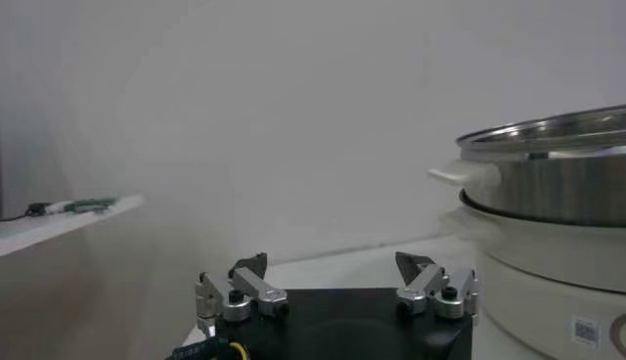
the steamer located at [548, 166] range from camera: 0.261 meters
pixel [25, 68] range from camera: 0.669 meters
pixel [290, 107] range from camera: 0.660 meters
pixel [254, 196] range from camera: 0.694 meters
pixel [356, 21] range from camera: 0.628 meters
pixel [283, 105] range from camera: 0.660 meters
